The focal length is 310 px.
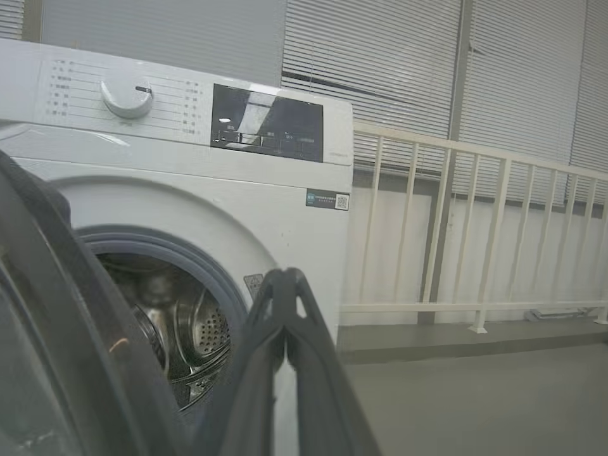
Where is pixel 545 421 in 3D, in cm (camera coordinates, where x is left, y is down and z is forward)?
(-73.9, 59.3, 96.6)

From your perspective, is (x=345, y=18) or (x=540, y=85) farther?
(x=540, y=85)

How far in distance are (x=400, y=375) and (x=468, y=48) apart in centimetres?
130.7

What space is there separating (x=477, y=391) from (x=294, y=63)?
1.29 metres

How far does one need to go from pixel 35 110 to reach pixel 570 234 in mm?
1912

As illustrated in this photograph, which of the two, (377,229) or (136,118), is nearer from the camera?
(136,118)

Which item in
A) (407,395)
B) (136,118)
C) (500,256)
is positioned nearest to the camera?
(136,118)

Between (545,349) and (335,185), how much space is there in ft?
5.02

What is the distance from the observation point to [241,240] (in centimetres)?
40.3

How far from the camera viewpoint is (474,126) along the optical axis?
1301mm

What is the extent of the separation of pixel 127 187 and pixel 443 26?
135.0 centimetres

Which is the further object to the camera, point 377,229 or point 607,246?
point 607,246

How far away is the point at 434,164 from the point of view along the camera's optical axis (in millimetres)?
1189

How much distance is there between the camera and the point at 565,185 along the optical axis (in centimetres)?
141.1

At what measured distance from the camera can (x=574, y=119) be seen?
1.46m

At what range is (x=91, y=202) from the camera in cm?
34.1

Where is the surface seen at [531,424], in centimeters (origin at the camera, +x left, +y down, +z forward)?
(-68.0, 58.8, 94.8)

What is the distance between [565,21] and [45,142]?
1996 millimetres

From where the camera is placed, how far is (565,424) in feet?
3.13

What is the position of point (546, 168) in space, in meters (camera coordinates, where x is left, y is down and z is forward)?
(-1.013, -0.251, 1.320)

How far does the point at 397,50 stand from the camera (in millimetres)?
1159

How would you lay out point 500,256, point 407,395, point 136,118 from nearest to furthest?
point 136,118 < point 407,395 < point 500,256

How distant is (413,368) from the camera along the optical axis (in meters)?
1.23
